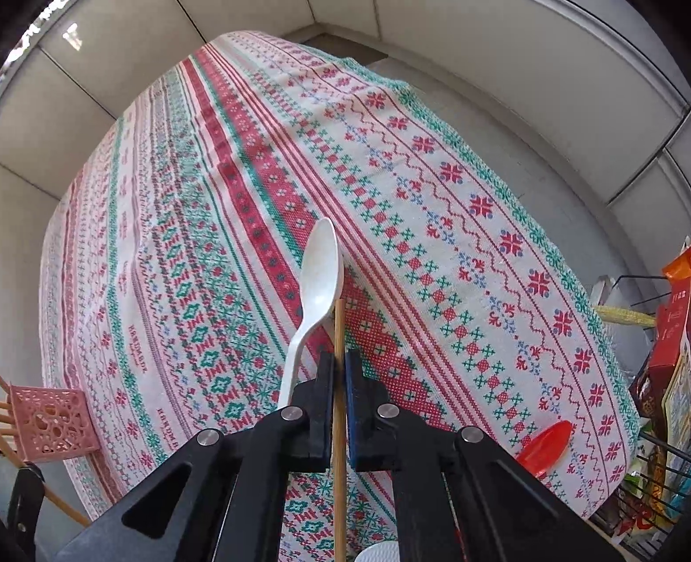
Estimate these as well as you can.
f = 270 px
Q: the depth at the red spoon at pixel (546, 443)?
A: It's about 10.1 cm away.
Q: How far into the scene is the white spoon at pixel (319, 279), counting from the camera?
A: Roughly 12.8 cm from the viewpoint.
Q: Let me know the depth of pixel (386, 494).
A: About 11.5 cm.
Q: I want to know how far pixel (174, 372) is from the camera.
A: I'd estimate 15.4 cm.
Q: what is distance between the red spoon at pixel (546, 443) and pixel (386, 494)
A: Estimated: 9.7 cm.
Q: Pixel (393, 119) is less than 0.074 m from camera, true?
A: nope
